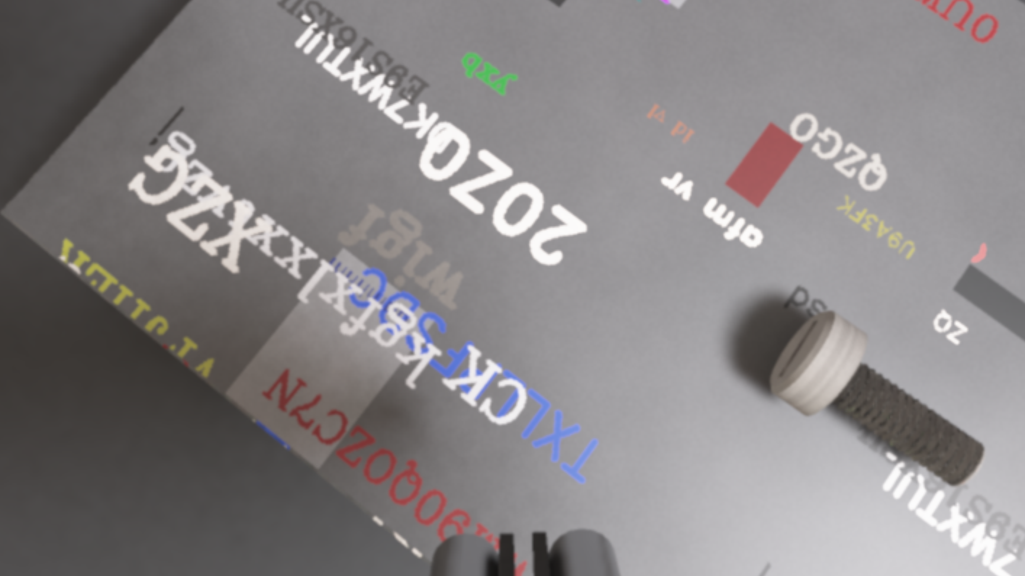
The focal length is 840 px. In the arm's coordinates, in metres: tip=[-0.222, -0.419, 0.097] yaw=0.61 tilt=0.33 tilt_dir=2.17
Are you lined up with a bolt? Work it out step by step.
Bolt: at (870, 398)
Going straight down, the gripper lands at: (521, 512)
Gap right in the picture: about 0.064 m
Gap up in the picture: about 0.019 m
Picture right, in the arm's axes = (cos(yaw), sin(yaw)) = (cos(0.61), sin(0.61)) = (0.820, 0.573)
Picture up, in the arm's axes = (-sin(yaw), cos(yaw)) = (-0.573, 0.820)
Move = gap right * picture right + gap up * picture up = 0.064 * (0.820, 0.573) + 0.019 * (-0.573, 0.820) = (0.042, 0.052) m
Target = tip + move = (-0.222, -0.419) + (0.042, 0.052) = (-0.180, -0.367) m
Length of the move = sqrt(0.042^2 + 0.052^2) = 0.067 m
Lined up (within 0.02 m)? 0.067 >= 0.02, so no
